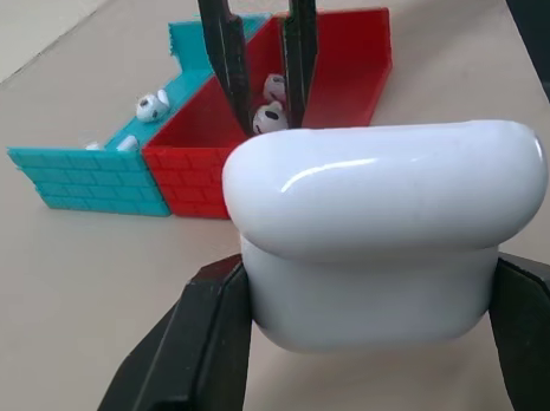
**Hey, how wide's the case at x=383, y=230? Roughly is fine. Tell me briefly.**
Somewhere near 46 millimeters.

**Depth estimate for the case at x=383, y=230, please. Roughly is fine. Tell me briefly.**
The depth is 71 millimeters.

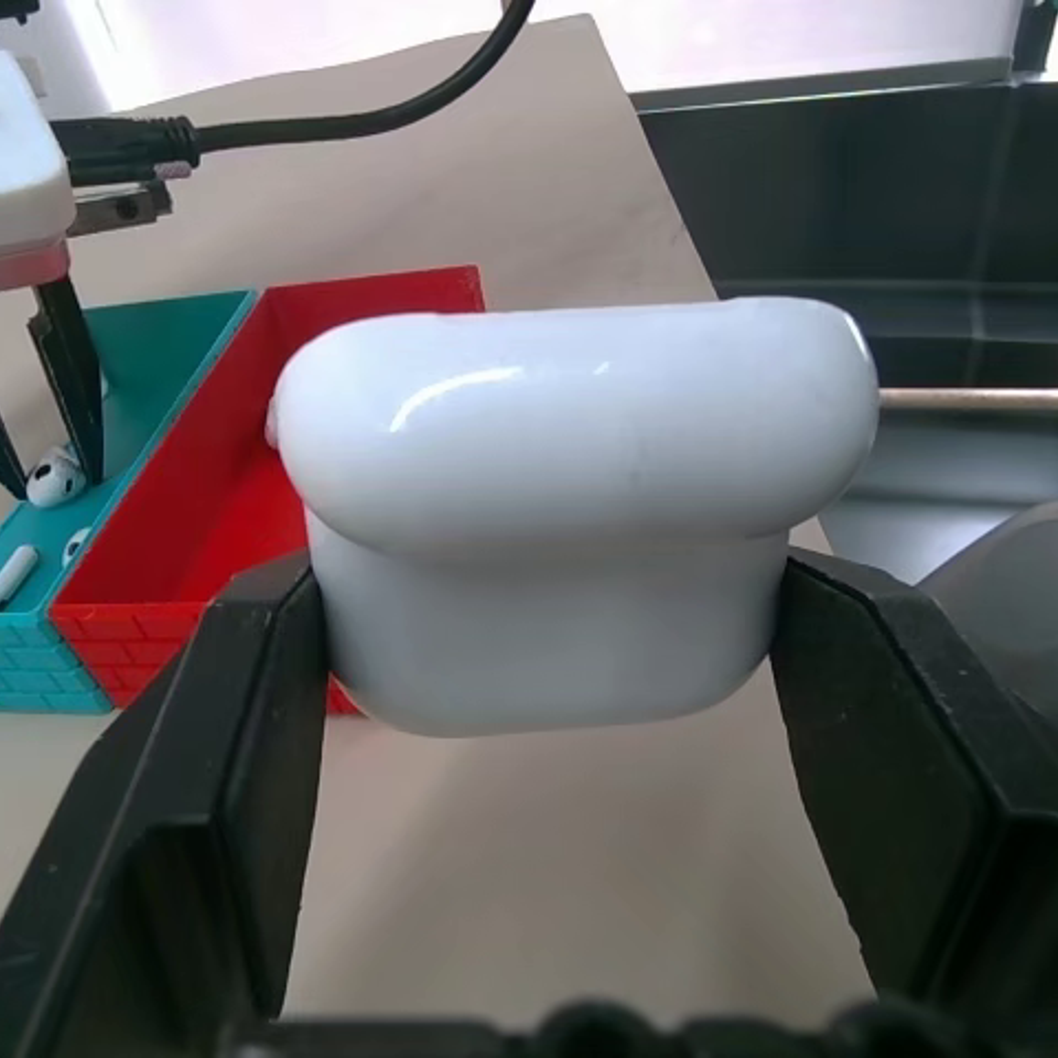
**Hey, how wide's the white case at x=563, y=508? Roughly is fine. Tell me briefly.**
Somewhere near 47 millimeters.

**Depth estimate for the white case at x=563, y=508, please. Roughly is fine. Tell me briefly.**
The depth is 72 millimeters.

